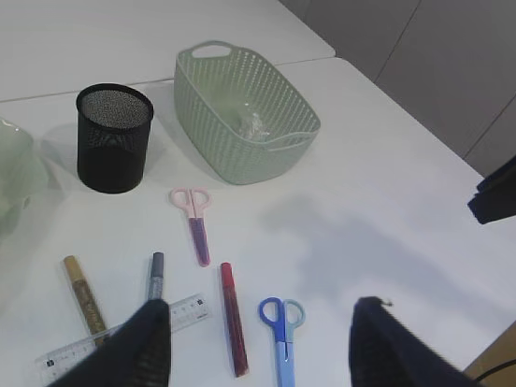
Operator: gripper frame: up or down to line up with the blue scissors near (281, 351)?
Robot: down
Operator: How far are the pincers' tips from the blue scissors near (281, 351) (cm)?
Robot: approx. 38 centimeters
